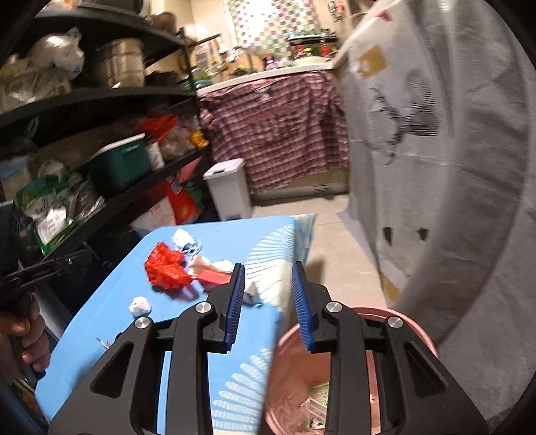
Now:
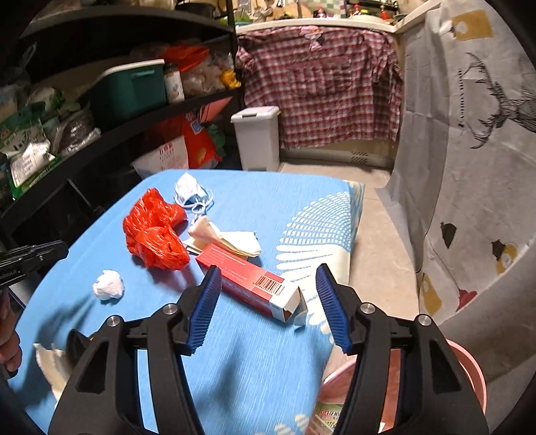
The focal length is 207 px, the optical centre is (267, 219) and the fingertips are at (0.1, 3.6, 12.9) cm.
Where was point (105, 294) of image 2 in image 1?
[139, 311]
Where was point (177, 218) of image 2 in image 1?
[179, 259]
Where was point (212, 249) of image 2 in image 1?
[206, 272]
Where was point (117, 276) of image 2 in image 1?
[145, 299]
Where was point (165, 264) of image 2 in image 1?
[181, 282]
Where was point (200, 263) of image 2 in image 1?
[200, 280]
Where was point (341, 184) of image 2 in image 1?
[287, 219]
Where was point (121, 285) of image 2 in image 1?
[149, 304]
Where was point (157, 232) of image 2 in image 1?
[171, 266]
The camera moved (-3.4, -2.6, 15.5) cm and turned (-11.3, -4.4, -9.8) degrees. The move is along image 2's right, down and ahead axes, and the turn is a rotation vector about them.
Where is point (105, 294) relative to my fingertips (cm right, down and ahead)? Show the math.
In image 1: (139, 311)
Lens distortion: too large to triangulate
Depth by eye ≈ 17.6 cm
Right of the camera ≈ -19.5 cm
Down from the camera ≈ 9.0 cm
From the fingertips = (right, down, depth) - fingertips = (-19.5, 9.0, 17.6) - (0.1, 3.6, 12.9) = (-19.6, 5.4, 4.7) cm
Is that point where the fingertips would close? no
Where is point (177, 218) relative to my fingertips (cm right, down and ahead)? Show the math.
In image 1: (179, 259)
Lens distortion: too large to triangulate
Depth by eye ≈ 26.0 cm
Right of the camera ≈ -12.3 cm
Down from the camera ≈ -0.1 cm
From the fingertips = (right, down, depth) - fingertips = (-12.3, -0.1, 26.0) - (0.1, 3.6, 12.9) = (-12.4, -3.7, 13.1) cm
Is that point where the fingertips would close? no
